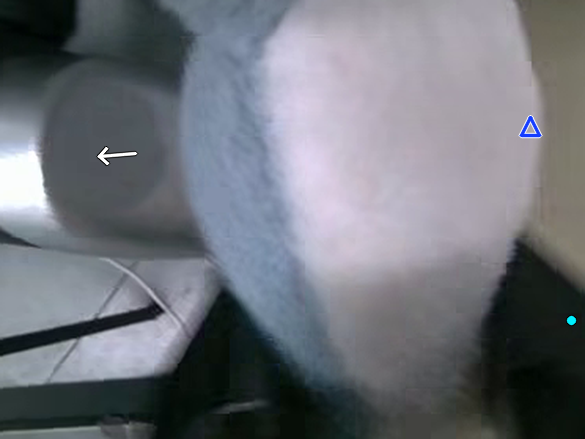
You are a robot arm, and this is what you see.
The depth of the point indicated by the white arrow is 26.1 cm.
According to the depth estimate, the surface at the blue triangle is 6.5 cm from the camera.
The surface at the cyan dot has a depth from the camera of 6.4 cm.
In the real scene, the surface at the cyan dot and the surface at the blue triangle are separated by 2.1 cm, point to point.
